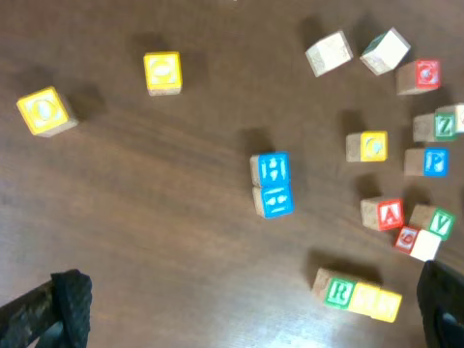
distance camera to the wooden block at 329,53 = 32cm.
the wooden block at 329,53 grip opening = 4cm.
